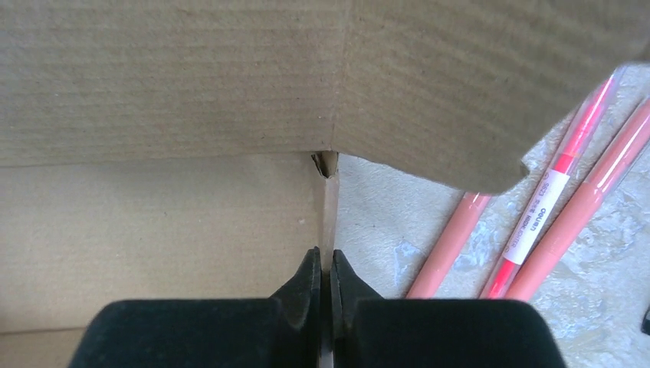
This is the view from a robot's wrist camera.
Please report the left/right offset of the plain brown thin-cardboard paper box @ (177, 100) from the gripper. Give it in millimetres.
32 millimeters to the left, more or less.
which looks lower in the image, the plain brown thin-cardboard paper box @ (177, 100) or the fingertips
In the image, the fingertips appear lower than the plain brown thin-cardboard paper box @ (177, 100).
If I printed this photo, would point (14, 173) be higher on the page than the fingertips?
Yes.
